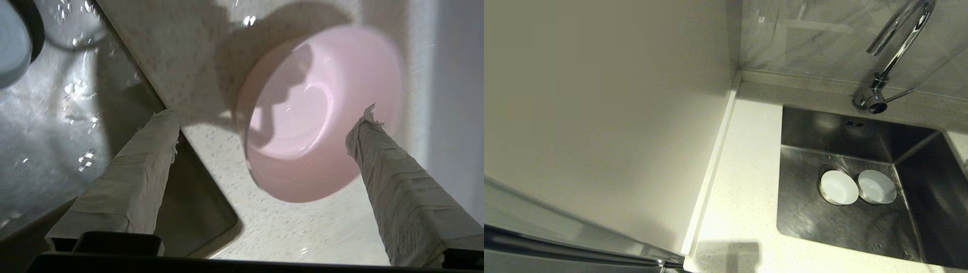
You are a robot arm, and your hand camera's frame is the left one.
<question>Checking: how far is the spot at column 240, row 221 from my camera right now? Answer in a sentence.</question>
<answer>In this image, the depth of the spot at column 240, row 221 is roughly 23.9 cm.</answer>
